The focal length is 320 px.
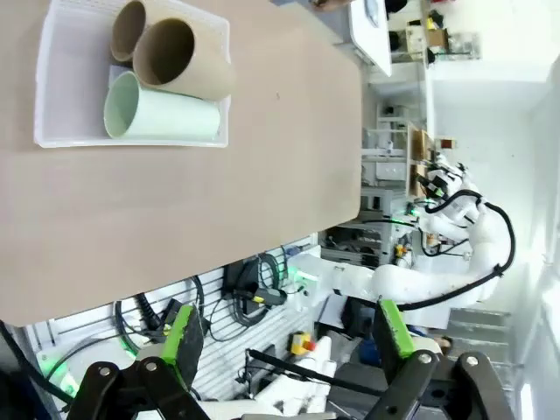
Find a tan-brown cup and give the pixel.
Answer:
(188,62)

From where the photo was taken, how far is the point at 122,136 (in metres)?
0.347

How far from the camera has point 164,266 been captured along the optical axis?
1.601 feet

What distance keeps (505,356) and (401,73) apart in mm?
4239

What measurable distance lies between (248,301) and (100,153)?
61.9 cm

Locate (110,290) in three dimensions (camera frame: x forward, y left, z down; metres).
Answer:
(0.406, 0.245, 0.110)

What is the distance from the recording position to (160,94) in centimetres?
35.2

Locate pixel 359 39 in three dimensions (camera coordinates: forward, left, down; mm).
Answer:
(1206, -345, -760)

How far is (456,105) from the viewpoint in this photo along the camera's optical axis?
4.361 meters

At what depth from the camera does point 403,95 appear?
4.213 metres

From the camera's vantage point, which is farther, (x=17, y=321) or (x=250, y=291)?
(x=250, y=291)

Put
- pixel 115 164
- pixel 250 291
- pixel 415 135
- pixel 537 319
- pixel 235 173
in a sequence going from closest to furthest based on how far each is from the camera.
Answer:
pixel 115 164
pixel 235 173
pixel 250 291
pixel 415 135
pixel 537 319

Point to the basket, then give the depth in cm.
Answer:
[66, 131], 33.2 cm

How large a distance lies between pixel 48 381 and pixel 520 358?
15.946 ft

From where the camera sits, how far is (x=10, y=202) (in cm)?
27.8

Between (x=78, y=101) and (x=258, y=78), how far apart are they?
0.395 meters

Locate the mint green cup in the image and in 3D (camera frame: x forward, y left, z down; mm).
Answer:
(161,119), at (365, 147, -119)

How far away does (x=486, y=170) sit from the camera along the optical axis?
4.364 m

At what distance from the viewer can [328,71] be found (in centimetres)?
89.6

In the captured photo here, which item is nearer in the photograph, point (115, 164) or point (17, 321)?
point (17, 321)
